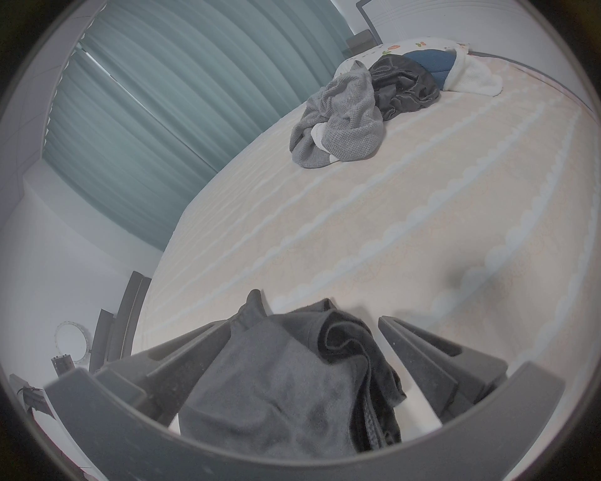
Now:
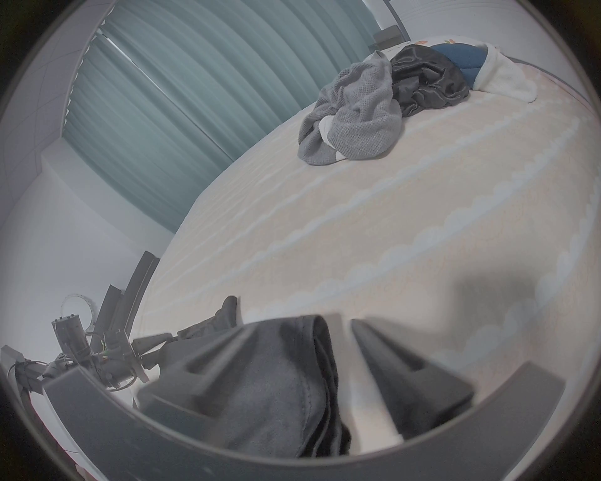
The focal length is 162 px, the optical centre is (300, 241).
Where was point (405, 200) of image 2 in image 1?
[395, 189]
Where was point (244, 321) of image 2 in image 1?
[273, 309]
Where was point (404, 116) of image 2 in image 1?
[384, 120]
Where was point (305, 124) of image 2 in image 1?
[296, 132]
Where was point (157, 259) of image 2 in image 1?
[147, 278]
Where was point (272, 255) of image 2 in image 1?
[287, 248]
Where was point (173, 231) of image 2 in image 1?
[161, 247]
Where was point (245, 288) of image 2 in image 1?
[266, 281]
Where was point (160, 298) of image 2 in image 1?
[162, 313]
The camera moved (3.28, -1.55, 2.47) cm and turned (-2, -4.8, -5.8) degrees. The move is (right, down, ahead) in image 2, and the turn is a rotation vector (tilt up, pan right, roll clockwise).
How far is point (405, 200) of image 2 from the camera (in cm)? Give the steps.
In image 1: (395, 189)
Lens distortion: too large to triangulate
Estimated depth ≈ 12.5 cm
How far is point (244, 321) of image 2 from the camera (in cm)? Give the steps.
In image 1: (273, 309)
Lens distortion: too large to triangulate
Estimated depth ≈ 15.6 cm
